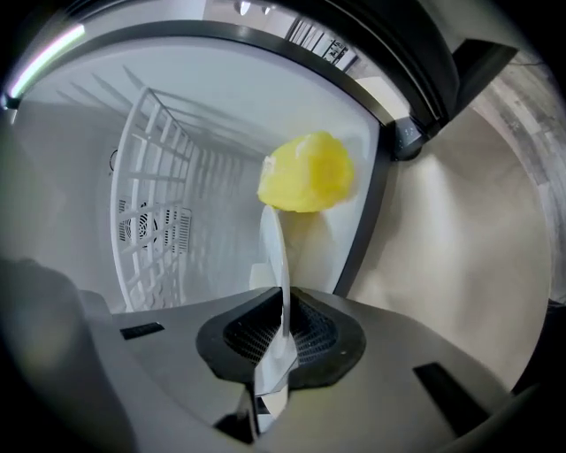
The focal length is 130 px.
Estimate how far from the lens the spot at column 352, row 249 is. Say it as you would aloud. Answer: nine centimetres
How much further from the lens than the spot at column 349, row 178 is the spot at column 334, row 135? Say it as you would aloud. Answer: two centimetres
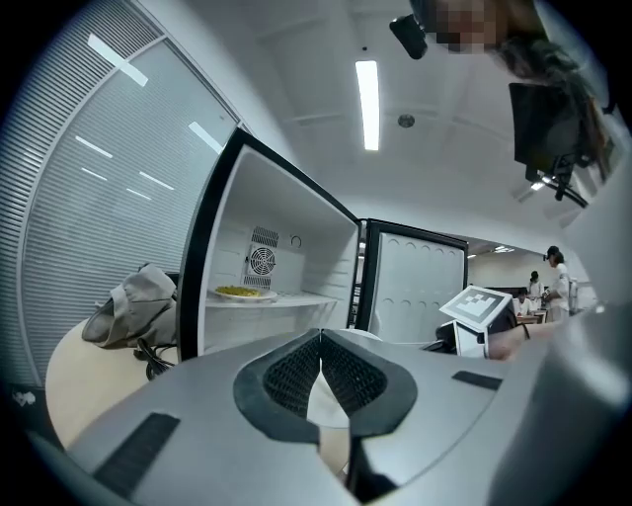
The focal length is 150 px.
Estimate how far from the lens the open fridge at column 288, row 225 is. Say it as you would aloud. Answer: forty-nine centimetres
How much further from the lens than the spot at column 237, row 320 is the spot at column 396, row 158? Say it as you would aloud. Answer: two hundred fourteen centimetres
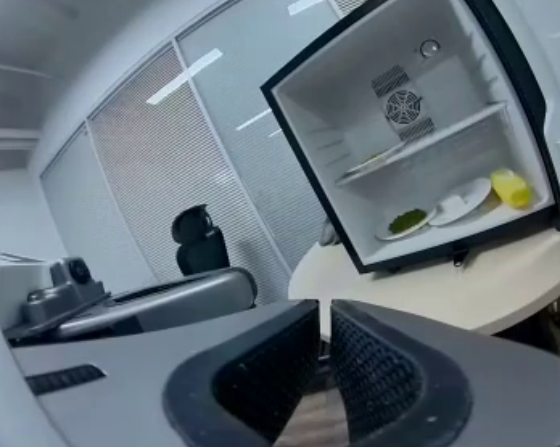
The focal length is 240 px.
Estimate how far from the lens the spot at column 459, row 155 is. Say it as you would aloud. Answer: forty-five centimetres
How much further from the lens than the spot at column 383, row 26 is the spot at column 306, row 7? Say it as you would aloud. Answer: ninety centimetres
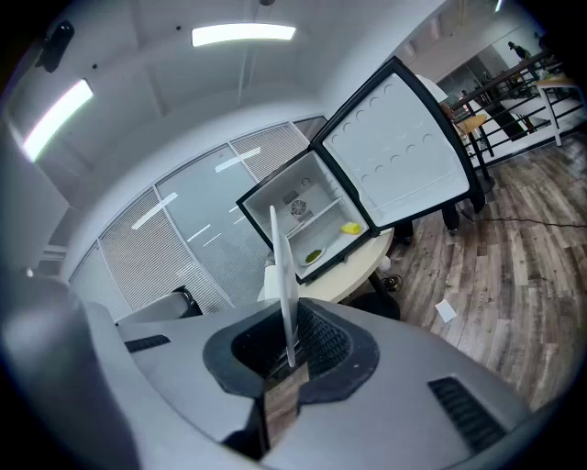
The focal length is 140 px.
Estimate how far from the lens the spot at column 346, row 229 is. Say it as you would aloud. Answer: sixty-three centimetres
